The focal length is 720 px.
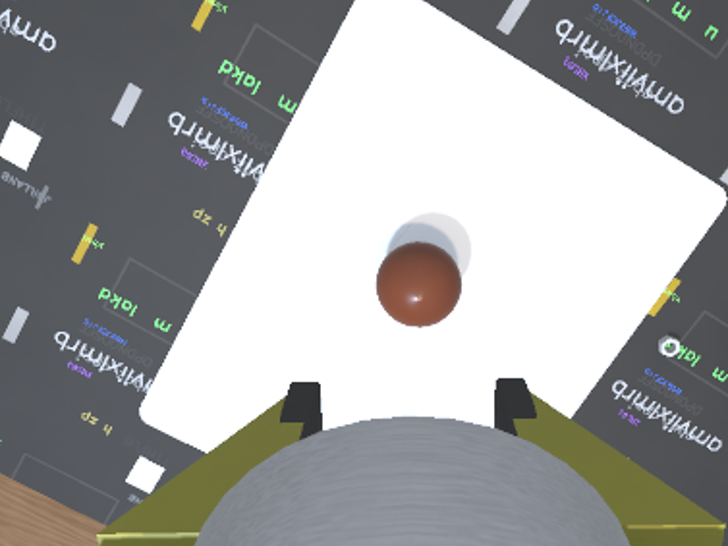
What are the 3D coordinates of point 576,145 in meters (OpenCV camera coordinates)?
(0.141, -0.084, 0.472)

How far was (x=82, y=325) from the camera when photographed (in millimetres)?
529

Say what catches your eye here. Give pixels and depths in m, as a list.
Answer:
- ball (418, 284): 0.447 m
- nut (672, 350): 0.508 m

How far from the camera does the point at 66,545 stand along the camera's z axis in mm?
1575

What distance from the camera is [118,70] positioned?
1.556 ft

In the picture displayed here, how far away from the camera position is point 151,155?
0.49m

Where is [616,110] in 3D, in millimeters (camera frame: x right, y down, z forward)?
(166, -106, 465)

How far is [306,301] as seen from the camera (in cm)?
51.4

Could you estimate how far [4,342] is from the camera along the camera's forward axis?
1.757ft

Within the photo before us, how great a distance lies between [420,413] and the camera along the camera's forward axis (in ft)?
1.76

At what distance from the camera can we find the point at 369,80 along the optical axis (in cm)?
46.6
